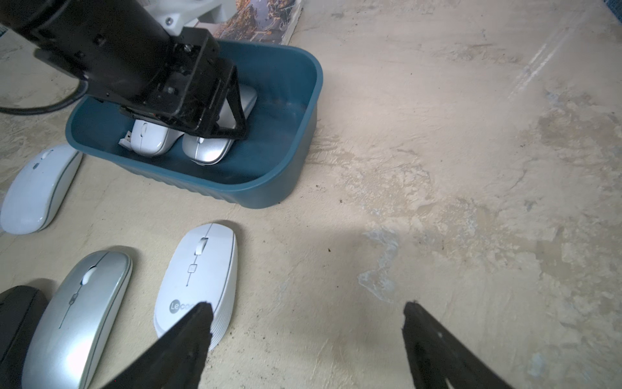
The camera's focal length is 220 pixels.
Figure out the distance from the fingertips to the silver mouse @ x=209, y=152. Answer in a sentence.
It's 21.3 centimetres.
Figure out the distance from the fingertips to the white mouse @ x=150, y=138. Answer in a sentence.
It's 27.0 centimetres.
